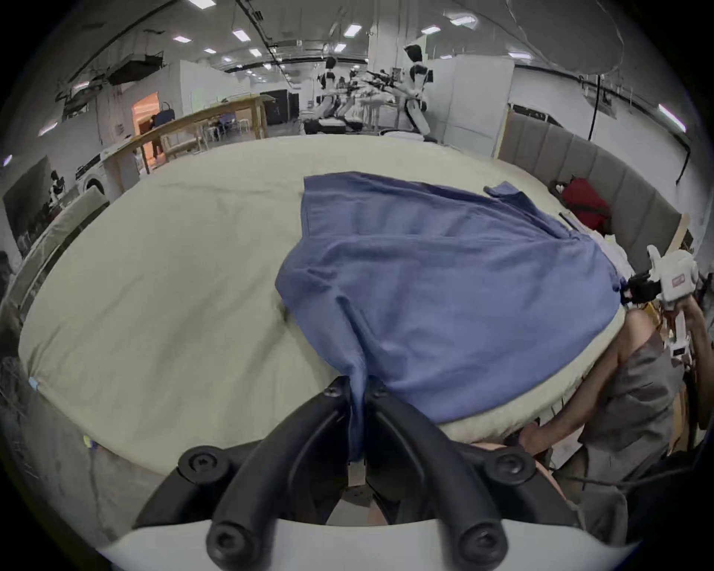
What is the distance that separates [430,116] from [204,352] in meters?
4.062

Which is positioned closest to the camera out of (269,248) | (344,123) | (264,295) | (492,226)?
(264,295)

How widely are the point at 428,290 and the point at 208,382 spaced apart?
169mm

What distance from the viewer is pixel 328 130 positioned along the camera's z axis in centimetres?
285.3

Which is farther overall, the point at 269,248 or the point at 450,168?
the point at 450,168

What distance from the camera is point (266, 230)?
8.38 inches

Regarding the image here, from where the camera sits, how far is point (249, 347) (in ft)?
0.406

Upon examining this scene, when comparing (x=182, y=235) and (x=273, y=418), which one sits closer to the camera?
(x=273, y=418)

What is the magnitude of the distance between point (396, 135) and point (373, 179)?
2410mm

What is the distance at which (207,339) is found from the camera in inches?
4.83

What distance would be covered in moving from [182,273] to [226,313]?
8.4 cm

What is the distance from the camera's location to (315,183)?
0.902 feet

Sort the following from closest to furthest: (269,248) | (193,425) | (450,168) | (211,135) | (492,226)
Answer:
(193,425)
(269,248)
(492,226)
(450,168)
(211,135)

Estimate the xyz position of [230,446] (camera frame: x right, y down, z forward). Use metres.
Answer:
(-0.070, 0.088, 0.080)

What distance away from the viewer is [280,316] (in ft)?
0.461

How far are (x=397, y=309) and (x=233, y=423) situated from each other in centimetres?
12.9

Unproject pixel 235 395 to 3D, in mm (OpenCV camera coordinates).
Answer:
(-73, 65, 102)

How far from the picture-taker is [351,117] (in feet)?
12.048

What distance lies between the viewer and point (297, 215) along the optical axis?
0.779 ft

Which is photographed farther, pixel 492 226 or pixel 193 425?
pixel 492 226

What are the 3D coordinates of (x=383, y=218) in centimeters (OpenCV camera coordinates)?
(2.8, -7.2, 21.7)

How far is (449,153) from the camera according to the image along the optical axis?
71.7cm

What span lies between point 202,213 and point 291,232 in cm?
17.0
